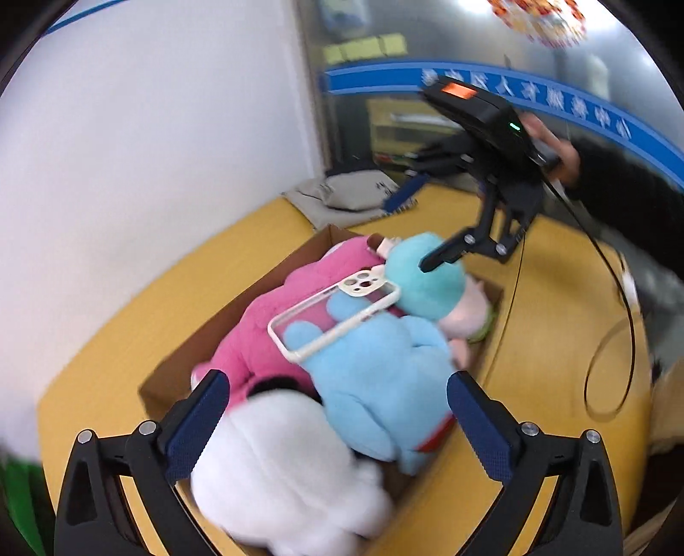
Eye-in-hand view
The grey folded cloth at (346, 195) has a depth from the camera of 71.6 cm.
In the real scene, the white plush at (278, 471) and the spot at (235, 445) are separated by 4.3 cm, point to point.
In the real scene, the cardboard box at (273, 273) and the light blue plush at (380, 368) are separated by 26.8 cm, point to point.
